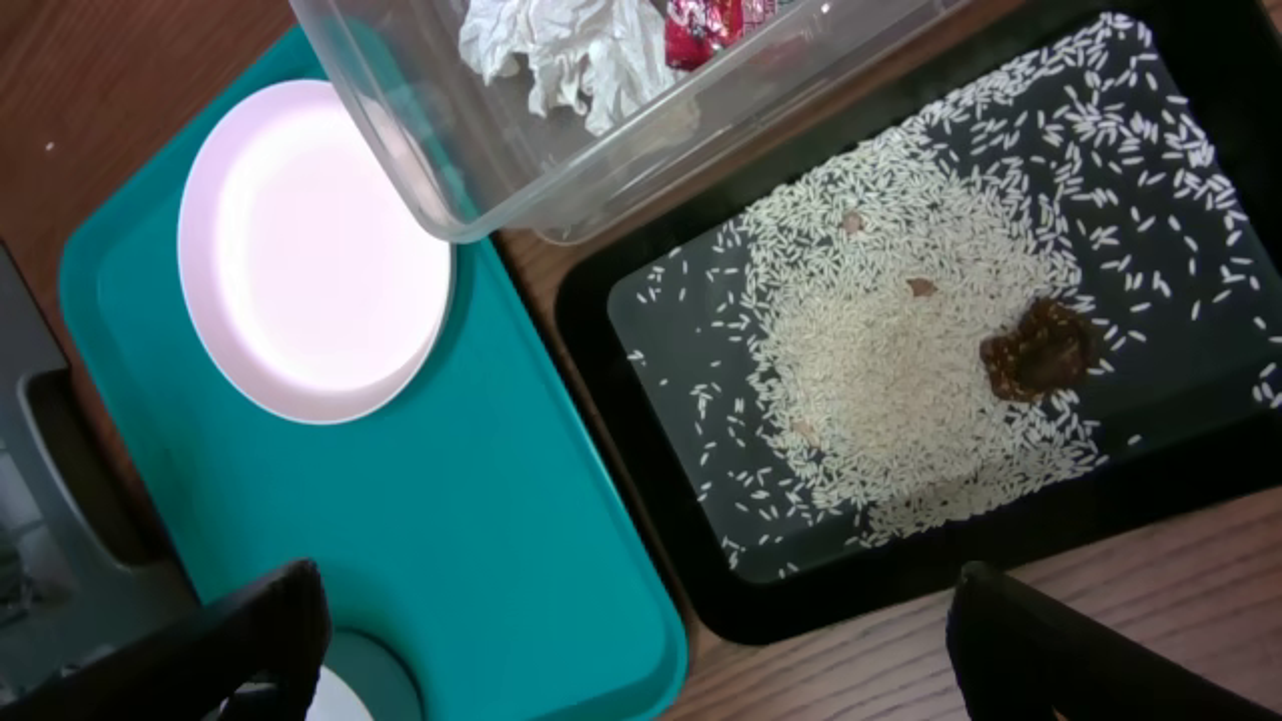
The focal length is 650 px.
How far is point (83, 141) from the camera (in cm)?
42.8
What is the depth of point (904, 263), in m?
0.279
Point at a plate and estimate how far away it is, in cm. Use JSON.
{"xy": [313, 269], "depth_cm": 37.2}
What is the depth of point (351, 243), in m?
0.363
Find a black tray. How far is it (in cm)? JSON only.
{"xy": [1216, 43], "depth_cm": 23.8}
